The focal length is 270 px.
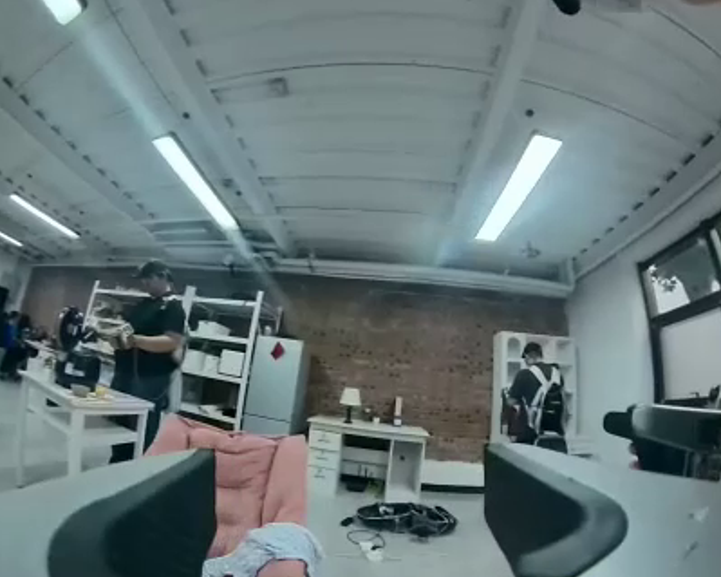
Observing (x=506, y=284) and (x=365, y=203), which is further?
(x=506, y=284)

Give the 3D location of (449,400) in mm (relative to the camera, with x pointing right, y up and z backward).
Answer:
(1041, -1290, -2931)

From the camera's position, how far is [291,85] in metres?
1.579

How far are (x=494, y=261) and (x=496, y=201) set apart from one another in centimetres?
149.9

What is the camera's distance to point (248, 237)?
339.0cm

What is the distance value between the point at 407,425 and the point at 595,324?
249.9 centimetres

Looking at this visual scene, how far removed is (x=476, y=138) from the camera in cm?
173.5

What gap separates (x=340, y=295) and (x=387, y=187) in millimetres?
1550

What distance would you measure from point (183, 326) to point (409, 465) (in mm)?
2520

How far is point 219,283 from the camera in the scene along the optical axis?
3651mm

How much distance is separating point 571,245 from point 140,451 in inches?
174.41

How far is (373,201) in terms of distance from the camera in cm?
264.1

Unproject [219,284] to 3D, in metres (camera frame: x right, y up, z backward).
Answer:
(-2.011, 0.080, -3.640)

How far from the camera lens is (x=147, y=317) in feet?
5.254

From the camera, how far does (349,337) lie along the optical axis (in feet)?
10.801

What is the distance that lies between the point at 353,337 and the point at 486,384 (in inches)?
67.58

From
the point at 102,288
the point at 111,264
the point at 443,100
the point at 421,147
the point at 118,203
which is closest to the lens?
the point at 443,100

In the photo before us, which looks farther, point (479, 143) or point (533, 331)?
point (533, 331)

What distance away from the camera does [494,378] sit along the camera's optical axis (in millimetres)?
2941

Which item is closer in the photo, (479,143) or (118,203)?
(479,143)

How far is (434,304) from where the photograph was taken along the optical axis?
11.010 feet

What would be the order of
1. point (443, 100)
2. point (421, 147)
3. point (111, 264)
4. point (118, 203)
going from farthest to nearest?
point (111, 264) > point (118, 203) > point (421, 147) > point (443, 100)

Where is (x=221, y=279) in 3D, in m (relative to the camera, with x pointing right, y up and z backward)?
(-1.994, 0.158, -3.667)
